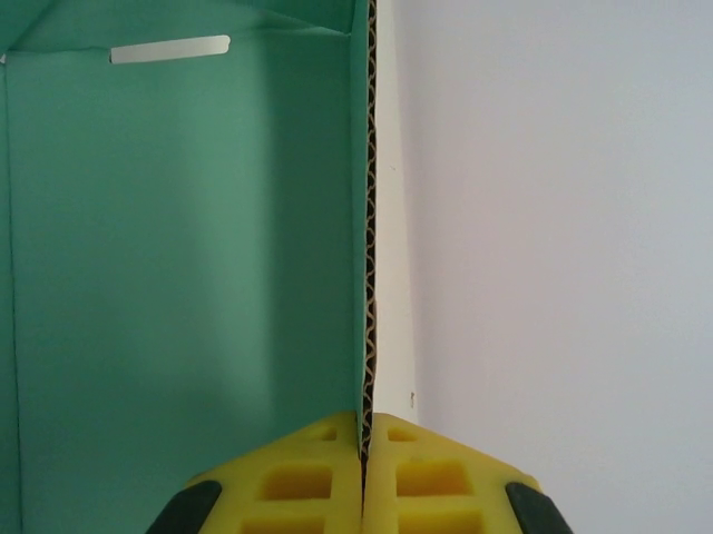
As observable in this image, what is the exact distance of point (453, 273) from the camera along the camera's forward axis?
539mm

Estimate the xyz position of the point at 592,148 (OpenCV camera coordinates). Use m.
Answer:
(0.246, -0.124, 0.454)

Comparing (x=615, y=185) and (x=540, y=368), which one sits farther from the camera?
(x=540, y=368)

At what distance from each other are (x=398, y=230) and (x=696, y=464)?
40.7 centimetres

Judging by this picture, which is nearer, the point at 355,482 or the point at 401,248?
the point at 355,482

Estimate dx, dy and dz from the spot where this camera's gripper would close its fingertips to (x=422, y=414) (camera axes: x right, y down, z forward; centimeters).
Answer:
(8.6, 16.4, 49.2)

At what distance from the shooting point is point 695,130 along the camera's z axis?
415mm

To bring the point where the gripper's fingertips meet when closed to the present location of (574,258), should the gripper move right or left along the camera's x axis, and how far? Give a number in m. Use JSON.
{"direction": "right", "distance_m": 0.238}

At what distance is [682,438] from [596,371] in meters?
0.107

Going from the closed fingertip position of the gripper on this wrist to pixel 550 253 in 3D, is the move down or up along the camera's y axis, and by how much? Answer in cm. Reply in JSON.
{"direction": "up", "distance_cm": 5.1}

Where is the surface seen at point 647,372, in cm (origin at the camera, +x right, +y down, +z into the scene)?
(31.3, 11.4, 46.6)

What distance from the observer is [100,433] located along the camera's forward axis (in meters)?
0.091

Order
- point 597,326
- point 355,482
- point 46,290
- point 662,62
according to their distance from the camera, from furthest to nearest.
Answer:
point 597,326 → point 662,62 → point 46,290 → point 355,482

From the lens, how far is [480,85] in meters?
0.490

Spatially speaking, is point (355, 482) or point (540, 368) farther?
point (540, 368)

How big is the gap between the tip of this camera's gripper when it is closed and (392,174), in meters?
0.418

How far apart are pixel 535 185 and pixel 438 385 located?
0.278m

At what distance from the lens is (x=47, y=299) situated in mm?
91

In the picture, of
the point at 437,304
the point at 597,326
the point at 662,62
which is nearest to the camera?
the point at 662,62

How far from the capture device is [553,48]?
1.493 ft

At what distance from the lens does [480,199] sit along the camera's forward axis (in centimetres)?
51.1

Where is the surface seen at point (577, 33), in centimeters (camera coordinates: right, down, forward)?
(22.6, -24.0, 44.3)

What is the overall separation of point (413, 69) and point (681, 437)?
509mm

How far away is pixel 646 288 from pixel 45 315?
0.519 meters

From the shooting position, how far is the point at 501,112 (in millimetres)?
486

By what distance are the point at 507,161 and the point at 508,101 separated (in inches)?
2.58

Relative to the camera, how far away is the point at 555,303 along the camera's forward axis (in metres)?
0.495
